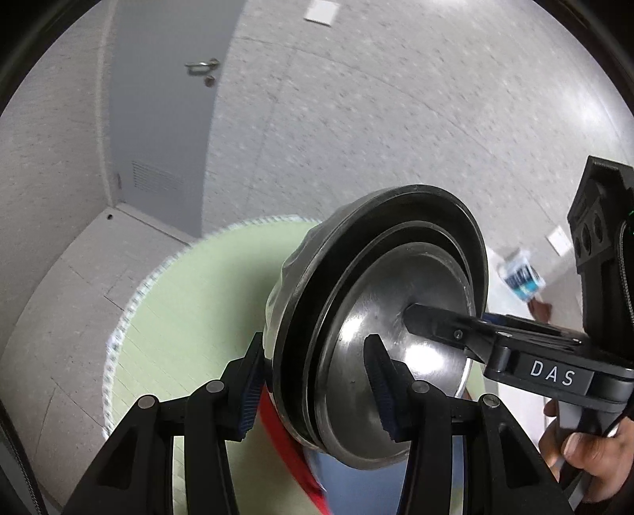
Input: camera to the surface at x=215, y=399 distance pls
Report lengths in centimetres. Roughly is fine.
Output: 7 centimetres
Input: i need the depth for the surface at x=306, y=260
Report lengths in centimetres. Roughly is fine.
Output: 10 centimetres
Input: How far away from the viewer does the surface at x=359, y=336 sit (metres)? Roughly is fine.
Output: 0.13 metres
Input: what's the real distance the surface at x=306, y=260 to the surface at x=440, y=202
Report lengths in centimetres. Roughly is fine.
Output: 9 centimetres
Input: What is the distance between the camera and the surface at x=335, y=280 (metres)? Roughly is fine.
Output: 0.11 metres
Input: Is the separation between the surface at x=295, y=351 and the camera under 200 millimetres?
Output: Yes
